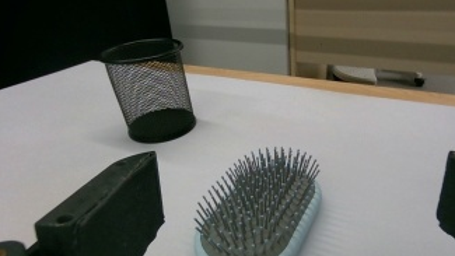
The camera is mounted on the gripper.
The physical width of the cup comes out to 0.076 m.
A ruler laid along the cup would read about 0.123 m.
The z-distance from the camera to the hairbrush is 0.213 m.
